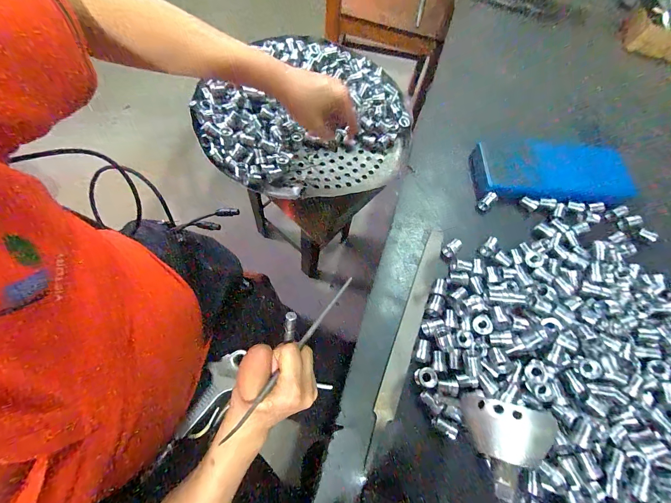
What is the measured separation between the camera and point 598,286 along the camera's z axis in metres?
0.375

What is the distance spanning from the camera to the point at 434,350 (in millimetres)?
347

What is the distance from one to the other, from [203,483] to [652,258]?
0.649 meters

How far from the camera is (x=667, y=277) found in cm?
42.2

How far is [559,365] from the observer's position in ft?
1.122

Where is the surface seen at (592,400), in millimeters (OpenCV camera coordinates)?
(283, 163, 322)

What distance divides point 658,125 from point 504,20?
396 millimetres

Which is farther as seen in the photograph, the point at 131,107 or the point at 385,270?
the point at 131,107

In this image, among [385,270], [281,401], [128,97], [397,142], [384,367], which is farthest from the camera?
[128,97]

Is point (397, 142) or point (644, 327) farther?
point (397, 142)

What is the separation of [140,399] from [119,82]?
126.0cm

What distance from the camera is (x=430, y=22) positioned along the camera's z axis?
73.8cm

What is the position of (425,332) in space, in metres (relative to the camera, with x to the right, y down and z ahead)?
(0.112, 0.099, 0.361)

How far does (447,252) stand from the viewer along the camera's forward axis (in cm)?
40.9

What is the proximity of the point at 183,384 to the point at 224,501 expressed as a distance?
0.143 meters

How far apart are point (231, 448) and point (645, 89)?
100.5 cm

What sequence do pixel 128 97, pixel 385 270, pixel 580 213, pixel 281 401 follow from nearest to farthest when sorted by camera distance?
pixel 281 401 → pixel 385 270 → pixel 580 213 → pixel 128 97

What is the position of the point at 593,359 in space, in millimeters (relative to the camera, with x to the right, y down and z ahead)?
(289, 120, 329)

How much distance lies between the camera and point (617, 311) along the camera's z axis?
0.362 meters

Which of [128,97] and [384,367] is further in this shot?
[128,97]

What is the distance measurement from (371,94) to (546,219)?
0.375m

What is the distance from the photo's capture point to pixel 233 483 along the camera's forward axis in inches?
11.85

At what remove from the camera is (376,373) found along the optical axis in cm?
34.6
